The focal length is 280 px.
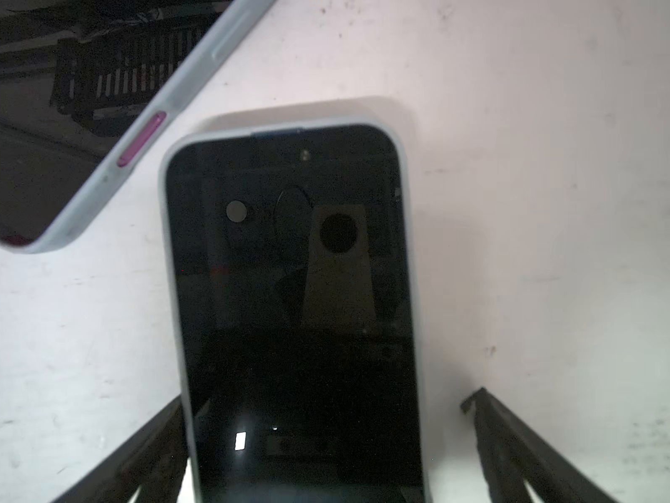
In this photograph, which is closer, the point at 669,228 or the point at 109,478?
the point at 109,478

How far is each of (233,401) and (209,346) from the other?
1.8cm

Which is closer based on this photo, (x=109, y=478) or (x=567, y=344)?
(x=109, y=478)

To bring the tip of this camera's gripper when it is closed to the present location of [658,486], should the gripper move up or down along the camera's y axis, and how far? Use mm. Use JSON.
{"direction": "down", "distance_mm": 26}

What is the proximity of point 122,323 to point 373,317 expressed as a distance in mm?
81

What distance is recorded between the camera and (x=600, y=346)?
9.6cm

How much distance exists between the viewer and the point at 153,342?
0.303 feet

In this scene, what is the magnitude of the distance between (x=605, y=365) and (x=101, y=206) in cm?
17.2

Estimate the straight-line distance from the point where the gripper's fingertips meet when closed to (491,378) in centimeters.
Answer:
5.3

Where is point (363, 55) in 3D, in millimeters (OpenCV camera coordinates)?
(9, -56, 87)

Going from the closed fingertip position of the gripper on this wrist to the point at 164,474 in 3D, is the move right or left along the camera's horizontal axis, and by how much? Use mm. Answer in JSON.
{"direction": "left", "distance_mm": 49}

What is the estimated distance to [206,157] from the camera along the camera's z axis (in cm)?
8.1

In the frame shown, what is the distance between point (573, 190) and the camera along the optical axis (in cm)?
9.2

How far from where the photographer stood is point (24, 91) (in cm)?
7.7

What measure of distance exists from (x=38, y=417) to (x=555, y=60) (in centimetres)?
19.9

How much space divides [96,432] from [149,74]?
0.351ft

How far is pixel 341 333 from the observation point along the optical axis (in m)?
0.09

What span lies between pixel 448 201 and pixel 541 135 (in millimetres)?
35

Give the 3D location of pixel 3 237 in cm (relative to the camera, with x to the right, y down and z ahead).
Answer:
(-9.5, -0.4, 8.0)

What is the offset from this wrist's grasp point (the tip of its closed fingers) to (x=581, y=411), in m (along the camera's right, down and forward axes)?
(0.084, 0.001, 0.001)

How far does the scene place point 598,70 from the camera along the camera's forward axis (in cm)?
8.9

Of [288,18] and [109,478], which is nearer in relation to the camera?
[109,478]

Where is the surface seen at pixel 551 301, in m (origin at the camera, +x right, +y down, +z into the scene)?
(0.072, 0.015, 0.094)

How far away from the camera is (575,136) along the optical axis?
0.297 feet

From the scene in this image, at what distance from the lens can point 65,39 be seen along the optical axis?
77 millimetres
